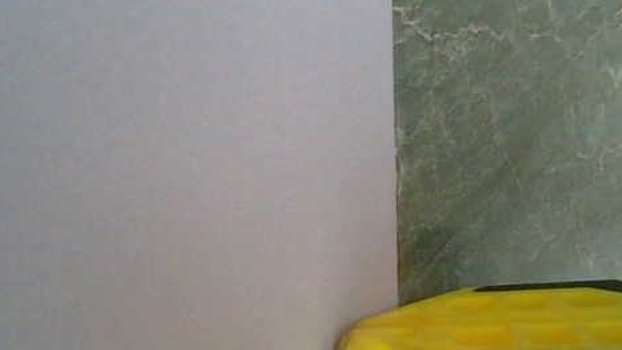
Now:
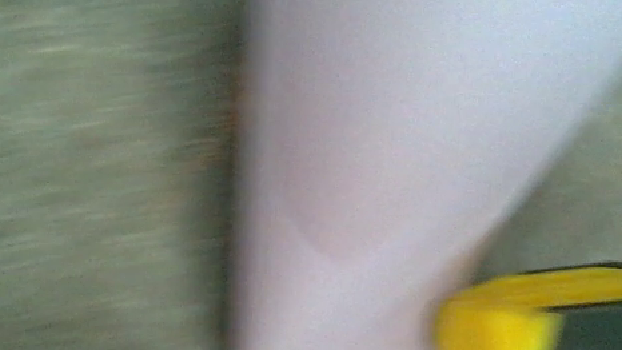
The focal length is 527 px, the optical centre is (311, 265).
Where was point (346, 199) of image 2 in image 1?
[164, 147]
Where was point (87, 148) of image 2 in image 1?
out of view
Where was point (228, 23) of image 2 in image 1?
out of view
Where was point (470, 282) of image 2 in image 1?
[402, 289]
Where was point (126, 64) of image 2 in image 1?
out of view
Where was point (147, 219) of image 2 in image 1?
out of view
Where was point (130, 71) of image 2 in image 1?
out of view
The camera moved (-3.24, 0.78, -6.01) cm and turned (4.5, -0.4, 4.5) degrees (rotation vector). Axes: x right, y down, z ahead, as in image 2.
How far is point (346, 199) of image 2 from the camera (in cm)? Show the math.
In image 1: (164, 147)
Lens distortion: small
Corrected for the turn = (164, 147) rotated by (-4.5, 0.4, -4.5) degrees = (163, 201)
Disparity in x = 163 − 346 = -183 px
Pixels from centre = 163 − 311 = -148 px
Depth = (focal length × move right − pixels from centre × move ahead) / disparity = (527 × (-3.24) − (-148) × (-6.01)) / (-183) = (-1707.48 − 889.48) / (-183) = -2596.96 / (-183) = 14.2 cm
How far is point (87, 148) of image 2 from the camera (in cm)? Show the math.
In image 1: out of view, so can't triangulate
Estimated depth ≈ 9.7 cm
